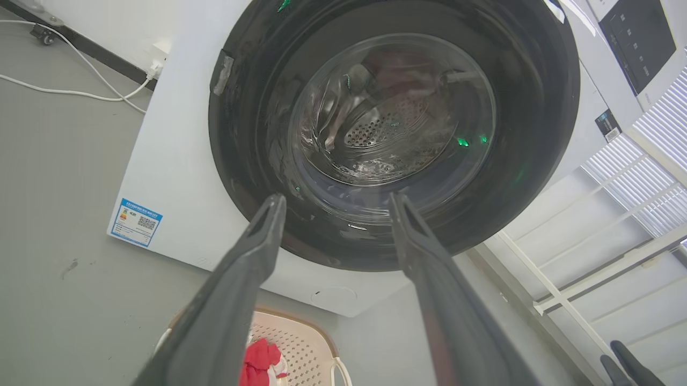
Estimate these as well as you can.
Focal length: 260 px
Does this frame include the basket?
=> yes
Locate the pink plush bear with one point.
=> no pink plush bear in view
